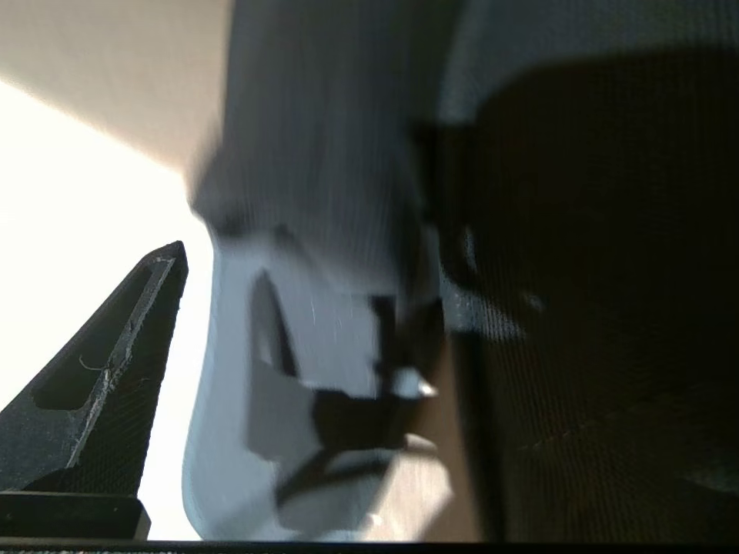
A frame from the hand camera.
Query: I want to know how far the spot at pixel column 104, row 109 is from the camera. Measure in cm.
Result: 18.5 cm
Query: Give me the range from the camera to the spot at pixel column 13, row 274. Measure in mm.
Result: 205 mm
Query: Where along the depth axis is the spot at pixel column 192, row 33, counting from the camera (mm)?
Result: 173 mm
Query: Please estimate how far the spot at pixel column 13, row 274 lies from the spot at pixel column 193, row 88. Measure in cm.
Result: 11.6 cm
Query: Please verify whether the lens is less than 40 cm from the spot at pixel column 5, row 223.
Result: yes
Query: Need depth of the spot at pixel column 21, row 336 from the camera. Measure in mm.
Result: 208 mm
